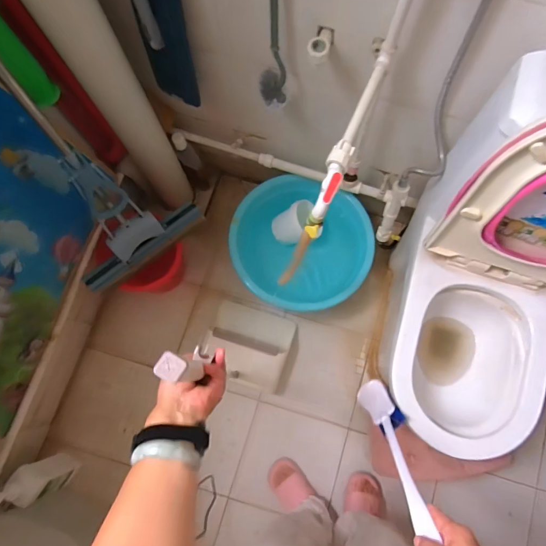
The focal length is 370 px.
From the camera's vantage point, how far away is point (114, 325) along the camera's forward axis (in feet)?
3.830

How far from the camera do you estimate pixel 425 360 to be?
0.989 meters

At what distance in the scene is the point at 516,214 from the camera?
68.3 centimetres

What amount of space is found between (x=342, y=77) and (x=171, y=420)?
728 mm

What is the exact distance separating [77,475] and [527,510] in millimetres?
1357

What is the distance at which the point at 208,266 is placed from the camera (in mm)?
1238

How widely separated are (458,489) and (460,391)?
49.7 cm

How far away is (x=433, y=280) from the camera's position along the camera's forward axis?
0.832 meters

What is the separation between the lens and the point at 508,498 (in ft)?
3.453

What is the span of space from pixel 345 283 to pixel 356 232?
15.9 centimetres

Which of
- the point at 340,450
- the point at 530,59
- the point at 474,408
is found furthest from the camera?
the point at 340,450

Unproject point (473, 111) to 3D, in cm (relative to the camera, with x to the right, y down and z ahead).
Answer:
(42.0, -32.9, 77.1)

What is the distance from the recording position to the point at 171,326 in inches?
47.92

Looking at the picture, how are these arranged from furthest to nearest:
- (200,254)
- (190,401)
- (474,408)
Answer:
(200,254) → (474,408) → (190,401)

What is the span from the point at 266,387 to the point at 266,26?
877 millimetres

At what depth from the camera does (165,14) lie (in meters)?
0.758

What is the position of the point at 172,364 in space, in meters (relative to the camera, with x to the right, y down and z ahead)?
(-0.092, 0.088, 0.338)

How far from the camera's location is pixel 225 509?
3.444 feet

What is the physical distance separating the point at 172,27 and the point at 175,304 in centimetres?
75.0

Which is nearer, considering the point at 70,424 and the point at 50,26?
the point at 50,26

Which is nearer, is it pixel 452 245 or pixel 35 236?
pixel 452 245

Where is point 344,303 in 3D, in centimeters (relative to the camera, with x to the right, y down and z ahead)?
(23.7, 10.7, 116.9)
